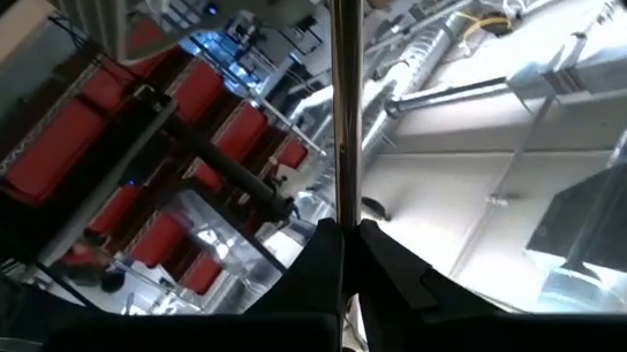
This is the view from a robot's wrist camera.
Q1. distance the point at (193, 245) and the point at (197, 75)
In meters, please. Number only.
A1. 0.9

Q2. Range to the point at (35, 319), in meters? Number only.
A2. 0.3

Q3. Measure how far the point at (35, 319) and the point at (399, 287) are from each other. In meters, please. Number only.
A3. 0.3

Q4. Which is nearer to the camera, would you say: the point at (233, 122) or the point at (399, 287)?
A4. point at (399, 287)

